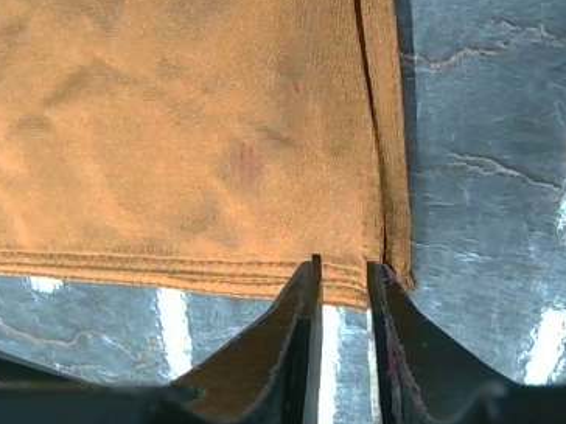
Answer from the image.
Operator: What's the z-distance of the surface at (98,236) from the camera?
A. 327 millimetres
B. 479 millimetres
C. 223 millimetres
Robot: C. 223 millimetres
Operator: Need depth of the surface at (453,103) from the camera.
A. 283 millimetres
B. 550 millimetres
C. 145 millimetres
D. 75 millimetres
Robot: C. 145 millimetres
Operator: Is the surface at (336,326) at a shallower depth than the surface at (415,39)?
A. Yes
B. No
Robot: B. No
